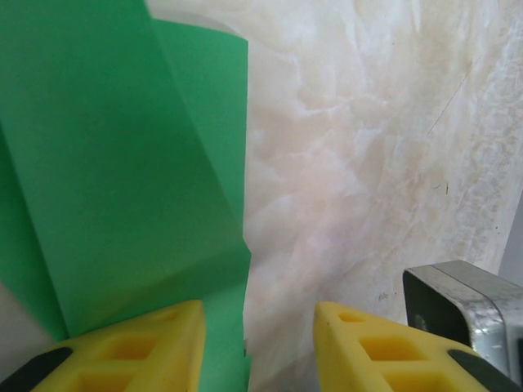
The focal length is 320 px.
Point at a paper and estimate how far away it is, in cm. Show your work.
Pixel: (135, 218)
Endpoints: (22, 197), (241, 193)
Span in the image = √((241 − 22)² + (197 − 193)²) = 219 px
Real span ≈ 5.0 cm
Depth = focal length × real span / span in the image = 320 × 5.0 / 219 = 7.3 cm
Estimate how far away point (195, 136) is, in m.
0.075
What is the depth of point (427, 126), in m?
0.178
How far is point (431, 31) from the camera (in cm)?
15.5
